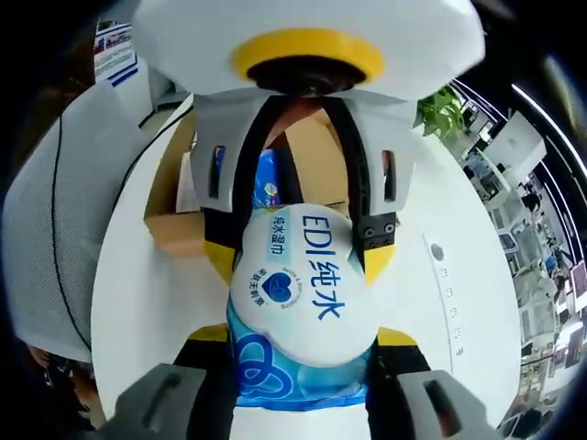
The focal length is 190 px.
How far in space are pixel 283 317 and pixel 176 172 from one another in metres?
0.239

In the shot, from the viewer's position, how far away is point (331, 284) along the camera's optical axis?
0.297 ft

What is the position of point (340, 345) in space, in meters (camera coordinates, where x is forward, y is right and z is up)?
(0.072, 0.017, -0.046)

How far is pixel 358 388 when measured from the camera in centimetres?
6.6

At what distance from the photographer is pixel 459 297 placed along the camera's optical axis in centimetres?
28.5

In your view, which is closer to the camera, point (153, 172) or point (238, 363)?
point (238, 363)

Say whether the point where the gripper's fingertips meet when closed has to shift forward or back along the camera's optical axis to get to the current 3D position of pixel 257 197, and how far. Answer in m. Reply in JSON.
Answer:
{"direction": "forward", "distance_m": 0.074}

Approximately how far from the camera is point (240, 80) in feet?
0.139

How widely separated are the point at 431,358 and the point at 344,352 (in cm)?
28.0

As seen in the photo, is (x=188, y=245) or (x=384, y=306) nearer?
(x=188, y=245)

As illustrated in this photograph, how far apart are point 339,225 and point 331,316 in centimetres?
5.7

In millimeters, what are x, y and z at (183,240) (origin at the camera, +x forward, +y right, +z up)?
(172, -121, -5)

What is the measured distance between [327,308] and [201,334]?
6.4 cm

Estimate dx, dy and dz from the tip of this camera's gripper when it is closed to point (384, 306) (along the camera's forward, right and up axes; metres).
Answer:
(0.113, 0.104, -0.043)

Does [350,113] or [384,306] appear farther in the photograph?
[384,306]

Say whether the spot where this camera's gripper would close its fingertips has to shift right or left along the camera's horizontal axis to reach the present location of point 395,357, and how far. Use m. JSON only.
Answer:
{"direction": "right", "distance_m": 0.030}

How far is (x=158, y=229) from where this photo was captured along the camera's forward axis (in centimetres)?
14.5

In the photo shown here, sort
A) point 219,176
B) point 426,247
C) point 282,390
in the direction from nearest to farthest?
point 282,390
point 219,176
point 426,247

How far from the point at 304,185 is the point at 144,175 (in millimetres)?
290

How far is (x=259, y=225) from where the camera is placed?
11.0 cm

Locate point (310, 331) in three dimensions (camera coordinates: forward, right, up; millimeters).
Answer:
(75, 4, -40)

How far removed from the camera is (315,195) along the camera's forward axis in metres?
0.198

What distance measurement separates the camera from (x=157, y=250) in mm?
197

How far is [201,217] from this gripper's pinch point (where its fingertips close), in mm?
122

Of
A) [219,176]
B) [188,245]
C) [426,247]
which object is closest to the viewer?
[219,176]

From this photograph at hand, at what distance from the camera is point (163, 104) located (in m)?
1.476

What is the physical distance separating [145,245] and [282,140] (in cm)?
23.6
